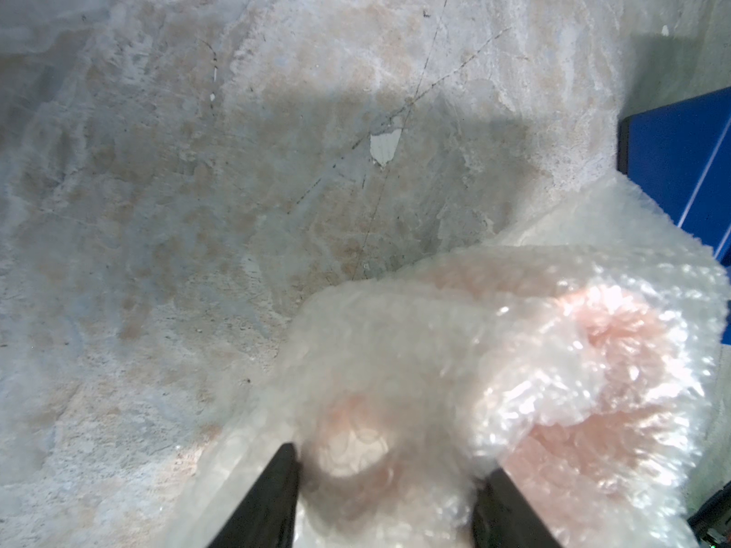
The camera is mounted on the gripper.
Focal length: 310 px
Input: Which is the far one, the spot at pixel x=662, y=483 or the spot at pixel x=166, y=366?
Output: spot at pixel x=166, y=366
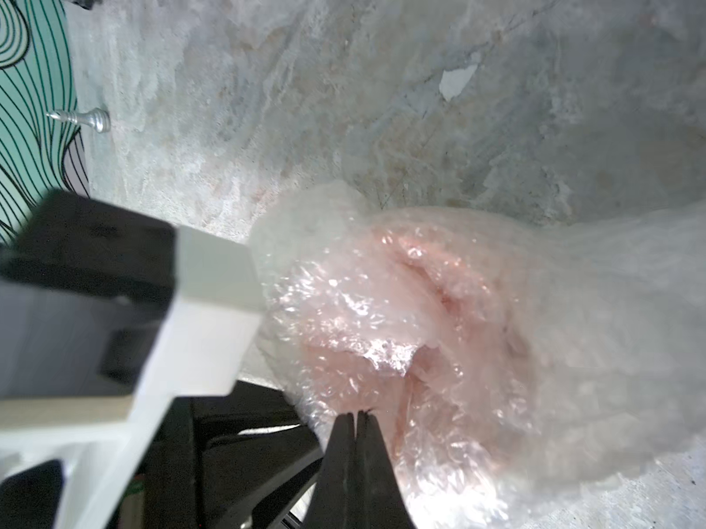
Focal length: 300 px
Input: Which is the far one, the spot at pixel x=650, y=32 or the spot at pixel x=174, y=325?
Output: spot at pixel x=650, y=32
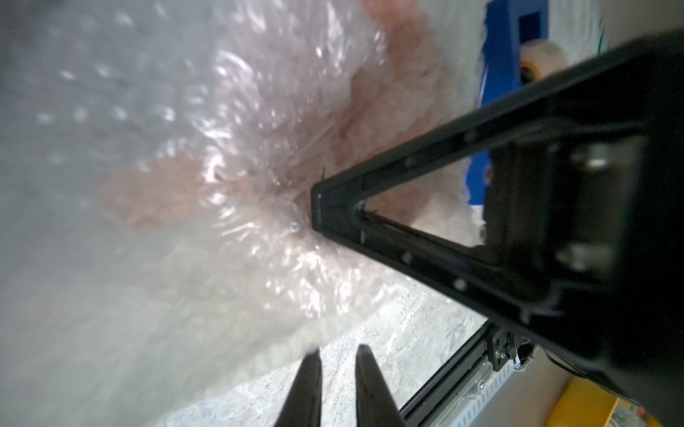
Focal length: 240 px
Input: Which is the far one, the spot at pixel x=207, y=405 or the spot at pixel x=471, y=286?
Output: spot at pixel x=207, y=405
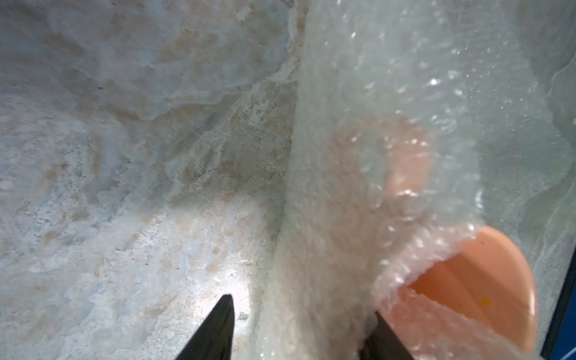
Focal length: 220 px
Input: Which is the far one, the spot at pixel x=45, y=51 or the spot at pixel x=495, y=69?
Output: spot at pixel x=495, y=69
